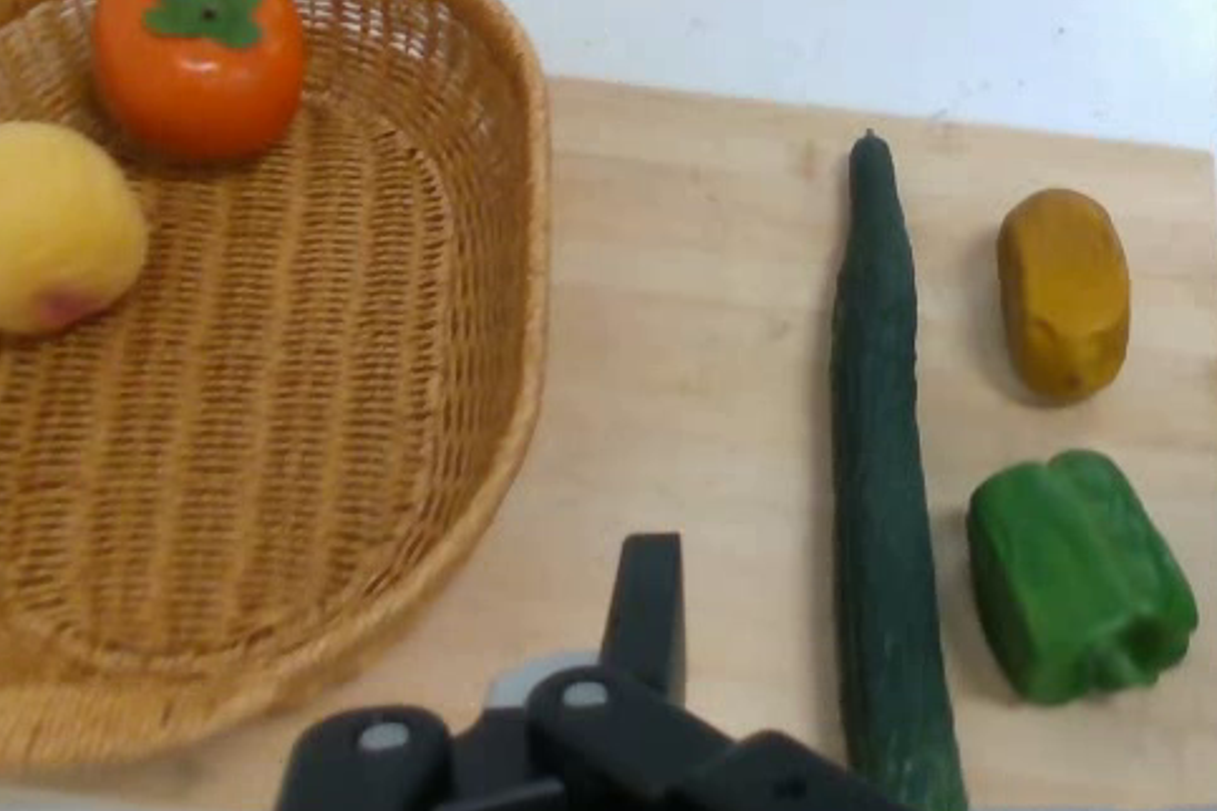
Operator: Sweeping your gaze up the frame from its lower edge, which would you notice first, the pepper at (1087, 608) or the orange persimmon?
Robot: the pepper
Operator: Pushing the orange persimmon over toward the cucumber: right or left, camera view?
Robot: right
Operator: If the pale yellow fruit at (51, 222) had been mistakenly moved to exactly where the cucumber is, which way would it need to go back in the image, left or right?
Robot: left
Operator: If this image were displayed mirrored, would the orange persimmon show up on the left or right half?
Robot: right
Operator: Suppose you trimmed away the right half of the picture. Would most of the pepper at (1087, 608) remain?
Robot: no
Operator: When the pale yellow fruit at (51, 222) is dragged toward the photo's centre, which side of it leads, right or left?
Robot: right
